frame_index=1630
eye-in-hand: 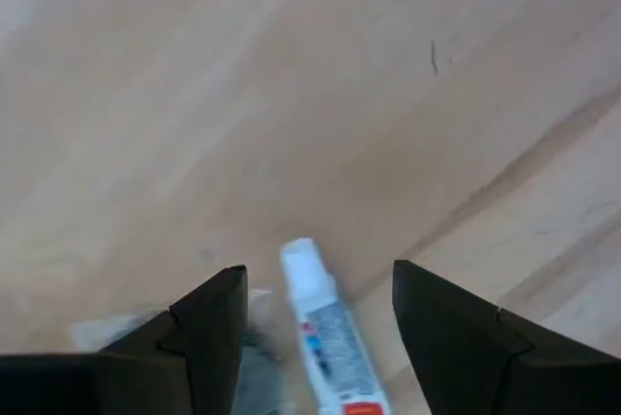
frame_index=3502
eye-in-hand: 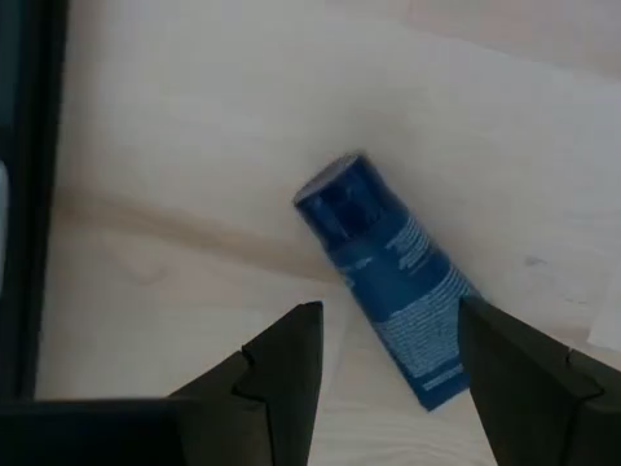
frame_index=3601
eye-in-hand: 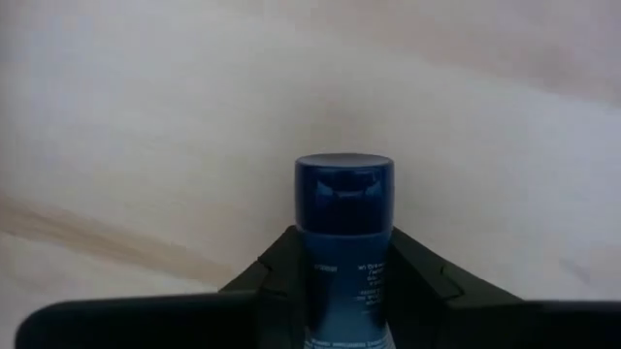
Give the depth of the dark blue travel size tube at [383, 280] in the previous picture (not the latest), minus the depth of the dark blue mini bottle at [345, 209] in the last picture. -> 2.2 in
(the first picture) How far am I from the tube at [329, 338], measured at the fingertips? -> 3.0 in
